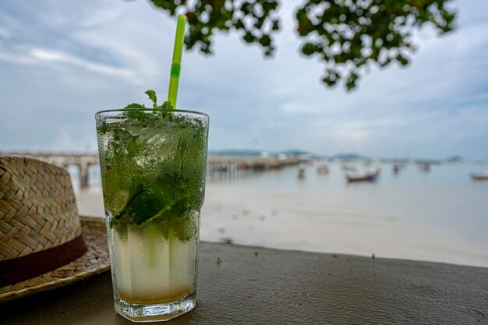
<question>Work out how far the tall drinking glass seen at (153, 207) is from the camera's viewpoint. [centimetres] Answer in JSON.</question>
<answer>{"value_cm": 32.7}</answer>
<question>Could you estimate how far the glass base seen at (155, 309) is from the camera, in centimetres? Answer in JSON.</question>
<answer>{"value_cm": 32.6}</answer>
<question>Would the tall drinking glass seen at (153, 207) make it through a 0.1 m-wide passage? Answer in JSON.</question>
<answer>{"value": true}</answer>
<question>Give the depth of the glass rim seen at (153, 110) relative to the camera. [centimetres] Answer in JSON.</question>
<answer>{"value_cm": 32.5}</answer>
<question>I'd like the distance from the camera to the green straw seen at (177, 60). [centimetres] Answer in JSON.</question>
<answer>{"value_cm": 34.2}</answer>
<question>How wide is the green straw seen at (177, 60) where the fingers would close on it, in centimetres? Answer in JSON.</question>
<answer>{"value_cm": 0.6}</answer>
